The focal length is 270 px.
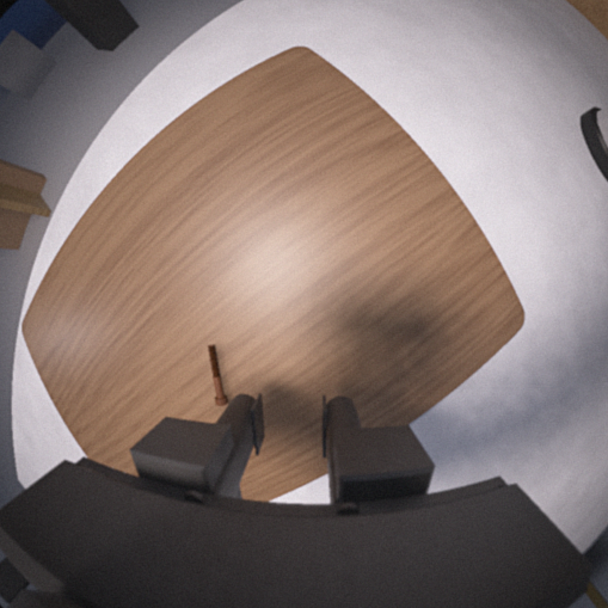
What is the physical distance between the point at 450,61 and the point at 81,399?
1.331 feet

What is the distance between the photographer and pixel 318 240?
0.14 m

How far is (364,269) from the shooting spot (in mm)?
138

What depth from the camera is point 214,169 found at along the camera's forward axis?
0.14 m

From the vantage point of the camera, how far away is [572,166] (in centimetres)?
12.1

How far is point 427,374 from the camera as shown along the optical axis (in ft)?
0.45

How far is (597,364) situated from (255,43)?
1.294ft

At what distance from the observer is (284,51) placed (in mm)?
133

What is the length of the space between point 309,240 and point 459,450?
0.17 meters

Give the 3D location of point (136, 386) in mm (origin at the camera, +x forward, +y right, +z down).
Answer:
(153, -115, 55)

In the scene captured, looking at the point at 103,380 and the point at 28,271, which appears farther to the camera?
the point at 28,271

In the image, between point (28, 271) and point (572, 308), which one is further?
point (28, 271)

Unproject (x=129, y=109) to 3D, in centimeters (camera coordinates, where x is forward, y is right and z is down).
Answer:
(14.6, -14.5, -16.1)

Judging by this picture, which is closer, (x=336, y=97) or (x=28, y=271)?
(x=336, y=97)

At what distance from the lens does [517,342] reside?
135 millimetres

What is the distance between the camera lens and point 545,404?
0.13m

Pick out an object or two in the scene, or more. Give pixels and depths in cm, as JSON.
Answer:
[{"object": "bolt", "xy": [216, 376], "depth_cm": 14.1}]

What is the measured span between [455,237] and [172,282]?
0.550 ft
